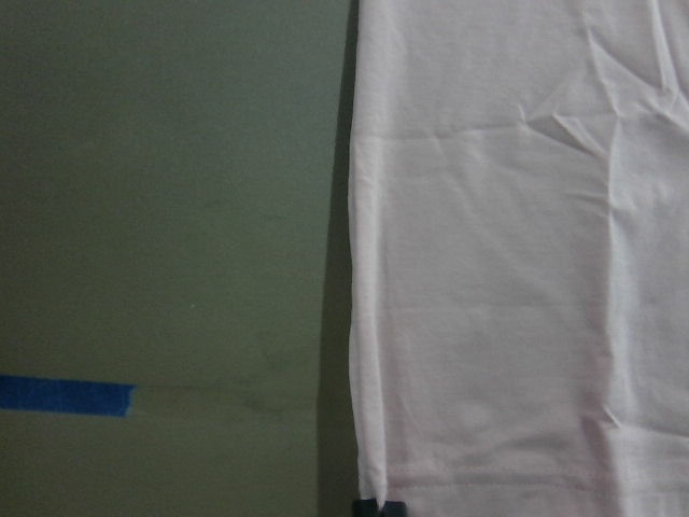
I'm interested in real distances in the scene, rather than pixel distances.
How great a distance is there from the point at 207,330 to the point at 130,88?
0.083 metres

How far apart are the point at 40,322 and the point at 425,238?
0.128 metres

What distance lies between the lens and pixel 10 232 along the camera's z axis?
155mm

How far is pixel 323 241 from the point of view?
0.171 m

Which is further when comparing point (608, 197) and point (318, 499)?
point (608, 197)

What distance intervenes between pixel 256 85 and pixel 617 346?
0.161 meters

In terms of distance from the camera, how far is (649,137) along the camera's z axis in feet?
0.643

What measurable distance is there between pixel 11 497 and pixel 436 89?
19.0cm

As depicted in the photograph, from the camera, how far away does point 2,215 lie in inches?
6.09

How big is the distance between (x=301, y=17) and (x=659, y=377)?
18.8 centimetres

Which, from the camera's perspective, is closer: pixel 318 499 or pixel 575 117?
pixel 318 499

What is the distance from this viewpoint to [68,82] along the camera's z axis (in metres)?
0.161

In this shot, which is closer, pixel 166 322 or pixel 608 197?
pixel 166 322

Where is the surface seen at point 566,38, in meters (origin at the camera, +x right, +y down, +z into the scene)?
(0.086, -0.086, 0.193)

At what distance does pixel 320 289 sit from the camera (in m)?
0.169

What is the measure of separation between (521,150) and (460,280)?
5.4 cm

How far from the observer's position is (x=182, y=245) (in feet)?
0.536

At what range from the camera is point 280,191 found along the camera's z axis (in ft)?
0.558

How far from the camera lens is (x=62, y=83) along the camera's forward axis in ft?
0.527

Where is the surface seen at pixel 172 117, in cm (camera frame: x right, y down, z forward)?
(-5.7, -4.8, 16.6)

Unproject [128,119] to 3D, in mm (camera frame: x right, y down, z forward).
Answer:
(-71, -47, 164)
